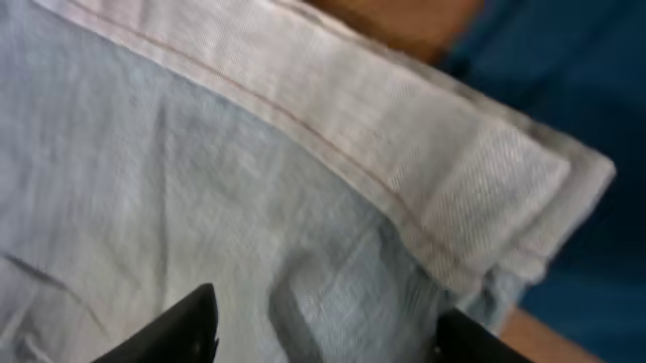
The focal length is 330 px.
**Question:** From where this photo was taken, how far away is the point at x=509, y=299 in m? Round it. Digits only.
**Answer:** 0.10

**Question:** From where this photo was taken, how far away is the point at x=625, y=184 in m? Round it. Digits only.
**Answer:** 0.09

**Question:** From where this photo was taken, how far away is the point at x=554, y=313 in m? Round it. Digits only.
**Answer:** 0.10

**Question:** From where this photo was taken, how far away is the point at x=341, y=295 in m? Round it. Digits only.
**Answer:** 0.11

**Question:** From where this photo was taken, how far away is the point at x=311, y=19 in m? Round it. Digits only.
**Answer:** 0.11

